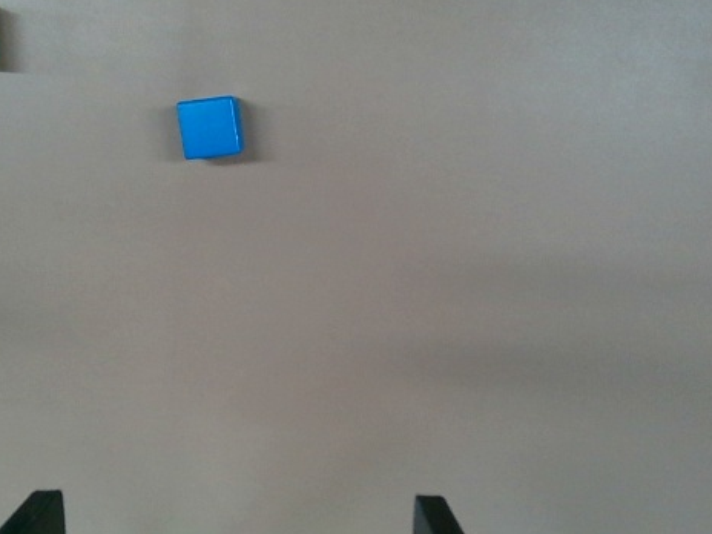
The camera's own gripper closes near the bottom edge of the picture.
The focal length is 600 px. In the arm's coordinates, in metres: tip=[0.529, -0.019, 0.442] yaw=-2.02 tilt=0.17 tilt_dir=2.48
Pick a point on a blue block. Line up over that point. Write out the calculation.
Blue block: at (210, 125)
Going straight down, the gripper lands at: (284, 228)
Gap right in the image ≈ -0.062 m
Gap up in the image ≈ 0.101 m
Image right, in the arm's axes = (cos(yaw), sin(yaw)) = (cos(-2.02), sin(-2.02)) = (-0.434, -0.901)
Image up, in the arm's axes = (-sin(yaw), cos(yaw)) = (0.901, -0.434)
Move = gap right * image right + gap up * image up = -0.062 * (-0.434, -0.901) + 0.101 * (0.901, -0.434) = (0.118, 0.012) m
Target = tip + move = (0.529, -0.019) + (0.118, 0.012) = (0.647, -0.007) m
Distance to move = sqrt(0.118^2 + 0.012^2) = 0.119 m
Lined up already (within 0.02 m)? 0.119 >= 0.02, so no
